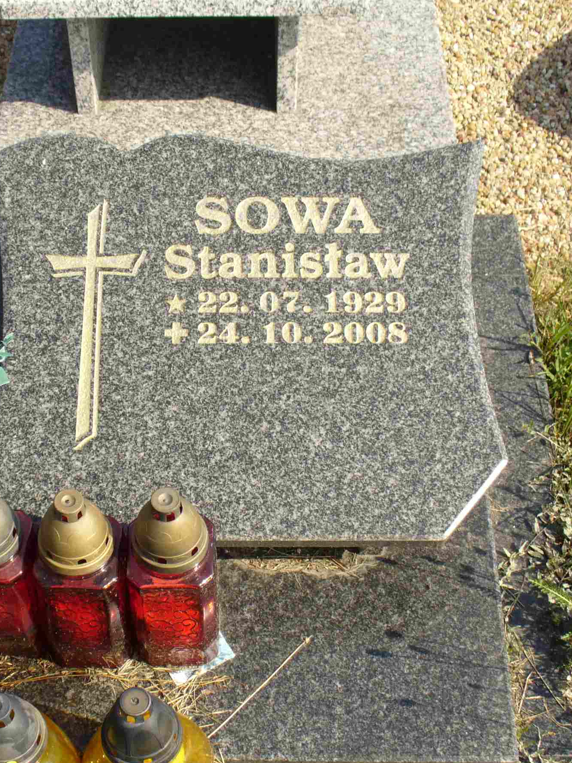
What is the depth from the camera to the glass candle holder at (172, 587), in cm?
123.1
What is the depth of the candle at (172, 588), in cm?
123.1
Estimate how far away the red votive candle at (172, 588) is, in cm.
123.1
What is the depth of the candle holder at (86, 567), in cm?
123.4
